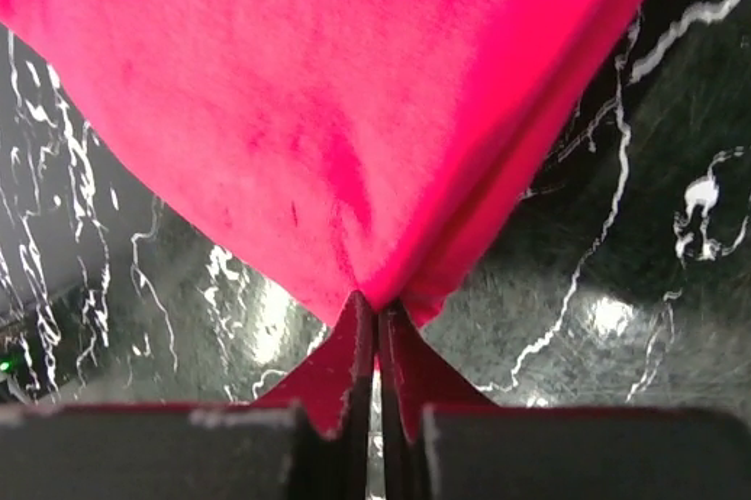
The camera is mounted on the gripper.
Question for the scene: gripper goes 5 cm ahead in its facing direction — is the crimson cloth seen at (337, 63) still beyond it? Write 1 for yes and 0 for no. 0
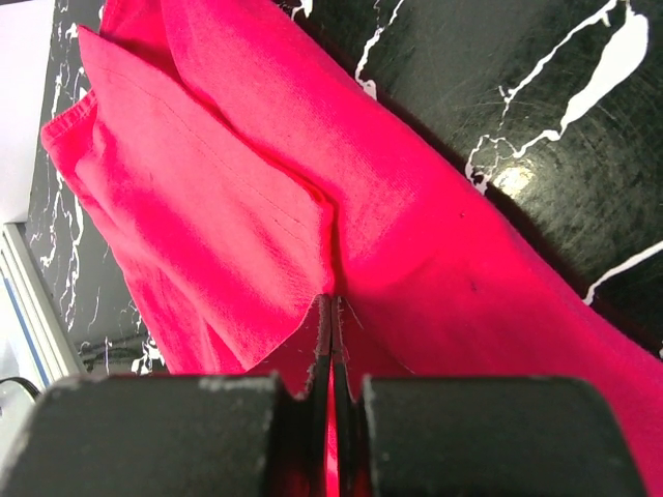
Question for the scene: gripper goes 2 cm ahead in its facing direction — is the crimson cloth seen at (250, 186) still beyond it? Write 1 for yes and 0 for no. 1
